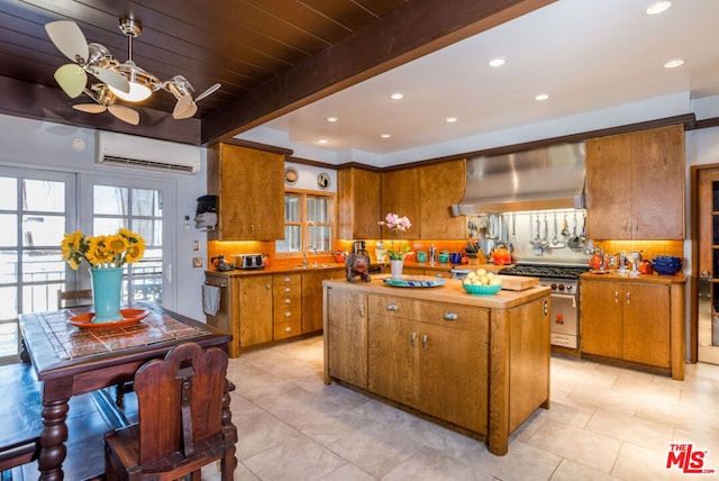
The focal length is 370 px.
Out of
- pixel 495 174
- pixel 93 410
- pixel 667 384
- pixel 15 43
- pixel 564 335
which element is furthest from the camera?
pixel 495 174

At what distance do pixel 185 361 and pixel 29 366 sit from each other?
60.3 inches

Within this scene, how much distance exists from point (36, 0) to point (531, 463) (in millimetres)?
3974

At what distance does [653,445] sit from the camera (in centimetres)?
239

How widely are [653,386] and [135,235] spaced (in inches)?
173

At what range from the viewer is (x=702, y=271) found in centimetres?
385

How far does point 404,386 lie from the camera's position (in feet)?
9.20

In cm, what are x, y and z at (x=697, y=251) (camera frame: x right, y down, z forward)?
(353, 11, 388)

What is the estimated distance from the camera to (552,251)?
4805 mm

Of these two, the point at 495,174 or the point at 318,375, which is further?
the point at 495,174

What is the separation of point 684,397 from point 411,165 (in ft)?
13.7

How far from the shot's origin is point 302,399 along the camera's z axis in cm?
312

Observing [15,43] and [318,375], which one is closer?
[15,43]

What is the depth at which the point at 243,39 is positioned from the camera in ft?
8.43

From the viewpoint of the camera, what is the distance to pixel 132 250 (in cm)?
225

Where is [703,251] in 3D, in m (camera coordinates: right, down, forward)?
(3.56, 0.11, 3.85)

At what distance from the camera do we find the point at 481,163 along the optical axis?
520 cm

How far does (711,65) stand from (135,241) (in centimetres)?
468

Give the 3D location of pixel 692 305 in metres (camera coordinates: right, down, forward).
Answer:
(3.53, 0.68, 3.94)

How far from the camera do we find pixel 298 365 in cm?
395

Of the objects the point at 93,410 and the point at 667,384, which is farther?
the point at 667,384

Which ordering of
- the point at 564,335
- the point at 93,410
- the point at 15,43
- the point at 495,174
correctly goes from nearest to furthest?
the point at 93,410 < the point at 15,43 < the point at 564,335 < the point at 495,174

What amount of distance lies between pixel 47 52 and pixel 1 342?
2.59 m
